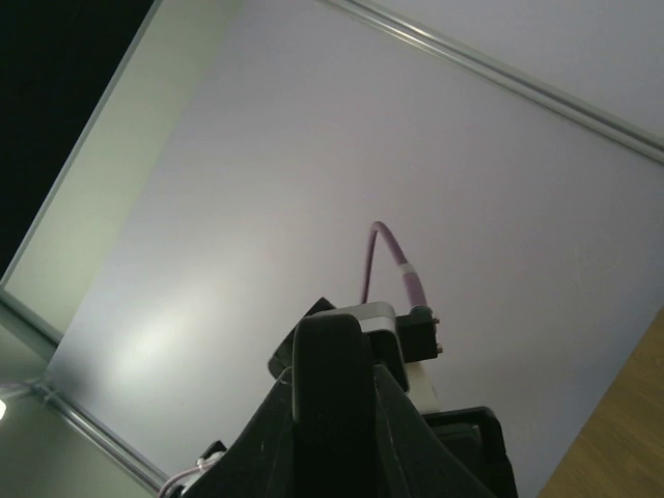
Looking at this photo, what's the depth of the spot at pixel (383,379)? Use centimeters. 8.4 centimeters
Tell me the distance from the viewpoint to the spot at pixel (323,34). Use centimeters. 81.3 centimeters
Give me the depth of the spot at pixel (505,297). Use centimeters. 72.3 centimeters
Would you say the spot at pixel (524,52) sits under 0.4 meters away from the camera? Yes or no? No
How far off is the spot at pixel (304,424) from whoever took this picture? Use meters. 0.069 meters
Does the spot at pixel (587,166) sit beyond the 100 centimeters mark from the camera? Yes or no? No
